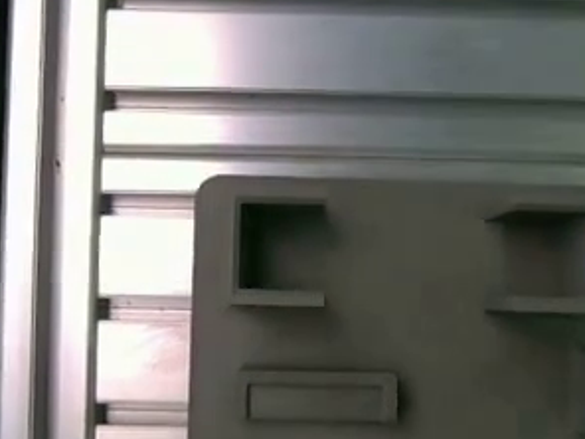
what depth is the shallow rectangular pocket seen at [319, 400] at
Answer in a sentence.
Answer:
Relative to the camera, the shallow rectangular pocket seen at [319, 400] sits at a depth of 10.9 inches.
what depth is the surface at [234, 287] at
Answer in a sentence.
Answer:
Relative to the camera, the surface at [234, 287] sits at a depth of 9.9 inches.
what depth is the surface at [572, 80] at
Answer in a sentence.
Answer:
Relative to the camera, the surface at [572, 80] sits at a depth of 12.1 inches.
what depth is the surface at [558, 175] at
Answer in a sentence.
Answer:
Relative to the camera, the surface at [558, 175] sits at a depth of 12.0 inches.
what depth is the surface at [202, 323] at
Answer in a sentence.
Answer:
Relative to the camera, the surface at [202, 323] sits at a depth of 11.4 inches.
